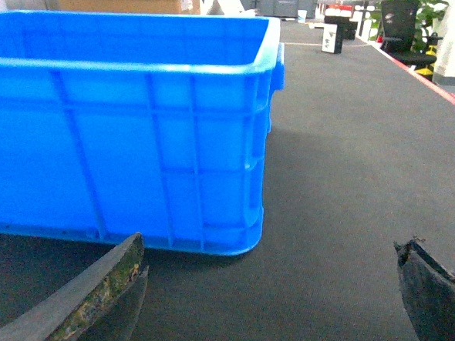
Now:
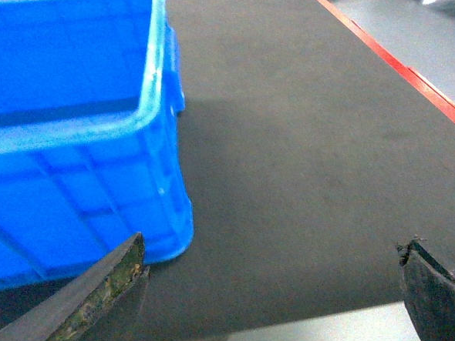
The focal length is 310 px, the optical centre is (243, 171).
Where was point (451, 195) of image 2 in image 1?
out of view
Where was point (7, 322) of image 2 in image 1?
[59, 271]
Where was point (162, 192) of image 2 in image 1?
[247, 167]
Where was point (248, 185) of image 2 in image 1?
[327, 209]
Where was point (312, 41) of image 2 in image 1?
[407, 103]
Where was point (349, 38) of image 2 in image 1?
[449, 105]
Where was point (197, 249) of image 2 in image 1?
[261, 256]
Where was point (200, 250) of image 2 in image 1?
[265, 258]
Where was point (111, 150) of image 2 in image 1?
[216, 96]
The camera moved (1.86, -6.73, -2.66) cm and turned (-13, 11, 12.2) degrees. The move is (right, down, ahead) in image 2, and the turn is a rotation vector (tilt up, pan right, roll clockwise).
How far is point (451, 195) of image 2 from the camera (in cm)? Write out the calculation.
Match in image 1: out of view, so can't triangulate
Estimated depth ≈ 36.0 cm
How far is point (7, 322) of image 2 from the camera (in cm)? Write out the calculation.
Match in image 1: (59, 271)
Lens distortion: small
Without the rotation = (59, 271) rotated by (13, -11, -12.2) degrees = (5, 251)
Shift in y = 251 - 322 = -71 px
Pixels from centre = 251 - 171 = 80 px
Depth = (focal length · move down - pixels from centre · move ahead) / shift = (310 · (-6.73) - 80 · (-2.66)) / (-71) = (-2086.3 - (-212.8)) / (-71) = -1873.5 / (-71) = 26.4 cm
